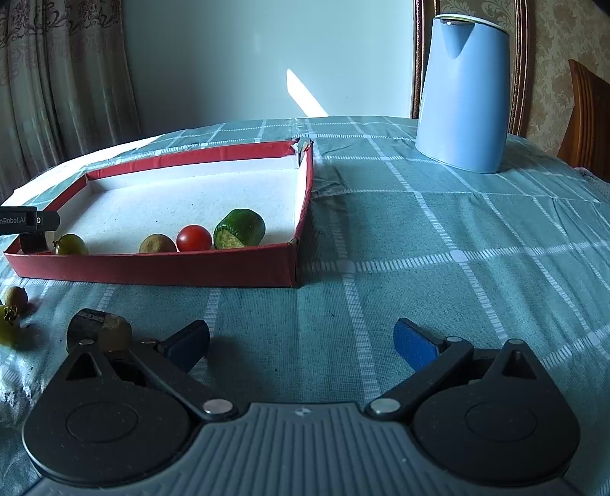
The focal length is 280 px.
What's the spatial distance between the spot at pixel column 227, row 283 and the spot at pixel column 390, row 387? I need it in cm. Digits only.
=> 11.7
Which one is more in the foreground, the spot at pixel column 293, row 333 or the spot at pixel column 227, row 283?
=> spot at pixel column 293, row 333
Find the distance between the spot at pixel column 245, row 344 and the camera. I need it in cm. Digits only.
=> 15.0
